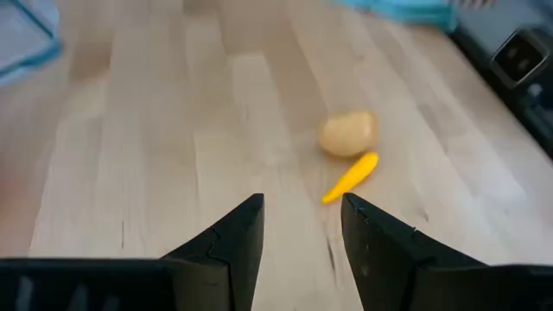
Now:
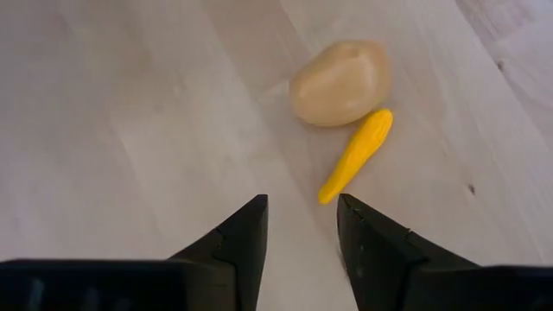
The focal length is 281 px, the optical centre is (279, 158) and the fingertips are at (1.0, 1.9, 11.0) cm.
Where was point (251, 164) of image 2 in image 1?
[279, 170]
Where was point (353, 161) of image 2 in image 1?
[350, 179]
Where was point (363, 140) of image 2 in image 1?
[358, 167]
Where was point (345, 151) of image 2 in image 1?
[345, 172]
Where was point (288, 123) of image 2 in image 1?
[308, 152]
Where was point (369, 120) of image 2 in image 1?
[363, 156]
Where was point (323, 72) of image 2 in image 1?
[341, 117]
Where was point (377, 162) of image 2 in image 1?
[365, 186]
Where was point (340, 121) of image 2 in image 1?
[346, 150]
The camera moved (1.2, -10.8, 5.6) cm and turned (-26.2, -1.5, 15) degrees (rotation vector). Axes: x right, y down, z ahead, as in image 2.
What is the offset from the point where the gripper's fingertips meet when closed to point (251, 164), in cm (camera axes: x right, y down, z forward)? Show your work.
In image 1: (279, 170)
Lens distortion: small
Corrected for the turn = (279, 170) rotated by (26.2, 1.5, -15) degrees = (272, 34)
Shift in y = 34 - 164 = -130 px
Pixels from centre = 34 - 158 = -124 px
Depth = (focal length · move down - pixels from centre · move ahead) / shift = (281 · (-10.8) - (-124) · 5.6) / (-130) = (-3034.8 - (-694.4)) / (-130) = -2340.4 / (-130) = 18.0 cm
Right of the camera = (x - centre x) · depth / focal length = (251 - 279) · 18.0 / 281 = -1.8 cm
Down from the camera = (y - centre y) · depth / focal length = (164 - 158) · 18.0 / 281 = 0.4 cm
Offset = (right, down, depth) - fingertips = (-1.8, 0.4, 18.0) - (1.0, 1.9, 11.0) = (-2.8, -1.5, 7.0) cm
Between the fingers? no
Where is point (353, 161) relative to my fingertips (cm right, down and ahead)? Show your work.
In image 1: (350, 179)
Lens distortion: small
Corrected for the turn = (350, 179) rotated by (26.2, 1.5, -15) degrees = (350, 23)
Shift in y = 23 - 161 = -138 px
Pixels from centre = 23 - 158 = -135 px
Depth = (focal length · move down - pixels from centre · move ahead) / shift = (281 · (-10.8) - (-135) · 5.6) / (-138) = (-3034.8 - (-756)) / (-138) = -2278.8 / (-138) = 16.5 cm
Right of the camera = (x - centre x) · depth / focal length = (353 - 279) · 16.5 / 281 = 4.3 cm
Down from the camera = (y - centre y) · depth / focal length = (161 - 158) · 16.5 / 281 = 0.2 cm
Offset = (right, down, depth) - fingertips = (4.3, 0.2, 16.5) - (1.0, 1.9, 11.0) = (3.3, -1.7, 5.5) cm
Between the fingers? no
